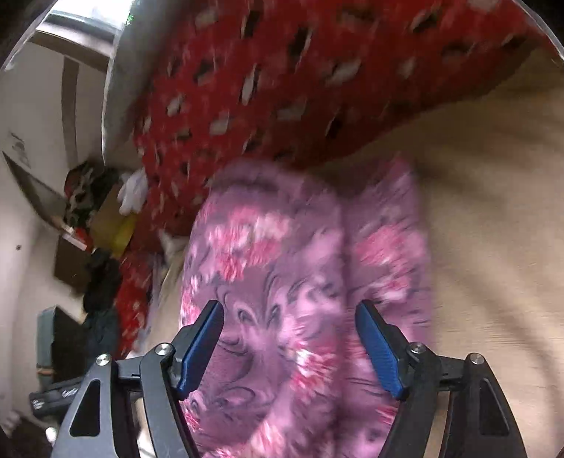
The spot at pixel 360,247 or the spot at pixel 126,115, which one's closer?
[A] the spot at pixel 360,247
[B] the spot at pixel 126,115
A
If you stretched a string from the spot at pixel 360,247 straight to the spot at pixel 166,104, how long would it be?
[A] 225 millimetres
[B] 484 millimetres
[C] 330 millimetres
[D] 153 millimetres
C
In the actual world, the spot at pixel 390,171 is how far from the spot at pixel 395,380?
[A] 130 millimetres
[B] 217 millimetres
A
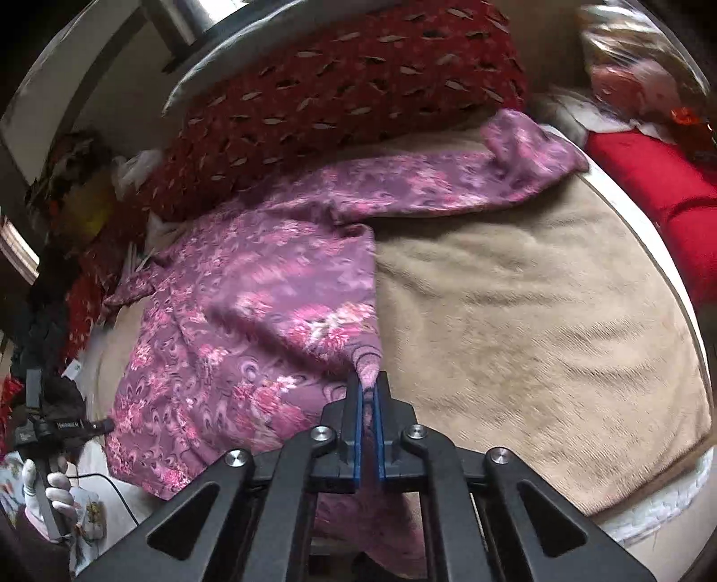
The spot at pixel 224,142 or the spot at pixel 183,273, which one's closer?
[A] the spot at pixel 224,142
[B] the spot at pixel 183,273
B
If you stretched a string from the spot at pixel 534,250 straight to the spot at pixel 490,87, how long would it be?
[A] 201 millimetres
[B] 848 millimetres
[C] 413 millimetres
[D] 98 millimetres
C
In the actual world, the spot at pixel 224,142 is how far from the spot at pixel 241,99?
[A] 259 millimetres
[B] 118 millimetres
B
